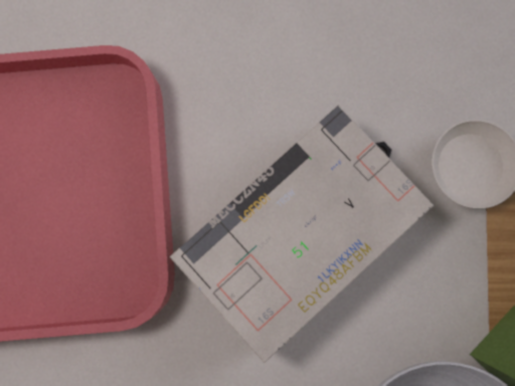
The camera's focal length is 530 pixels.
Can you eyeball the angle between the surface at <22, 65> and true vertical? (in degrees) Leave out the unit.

1

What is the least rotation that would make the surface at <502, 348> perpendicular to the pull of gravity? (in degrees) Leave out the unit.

90

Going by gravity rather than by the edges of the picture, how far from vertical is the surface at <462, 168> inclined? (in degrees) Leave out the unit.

90

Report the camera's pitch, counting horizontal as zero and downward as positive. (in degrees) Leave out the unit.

85

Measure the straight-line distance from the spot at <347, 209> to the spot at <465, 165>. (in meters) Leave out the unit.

0.120

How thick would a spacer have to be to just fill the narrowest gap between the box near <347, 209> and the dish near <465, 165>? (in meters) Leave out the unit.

0.024

